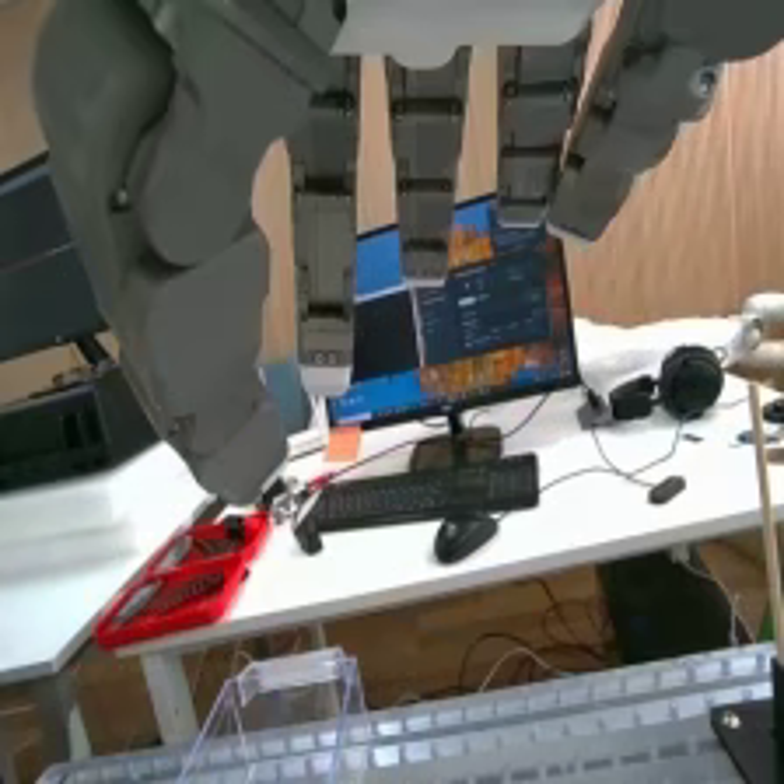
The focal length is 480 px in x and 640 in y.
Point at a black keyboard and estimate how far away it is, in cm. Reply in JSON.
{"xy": [509, 484], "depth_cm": 82.4}
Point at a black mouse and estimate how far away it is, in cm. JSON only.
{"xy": [460, 537], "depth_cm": 69.6}
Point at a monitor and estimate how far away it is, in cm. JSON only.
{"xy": [47, 299], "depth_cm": 115.0}
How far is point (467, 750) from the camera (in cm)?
34.8
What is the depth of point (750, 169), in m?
2.31
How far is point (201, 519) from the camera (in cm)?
117.4
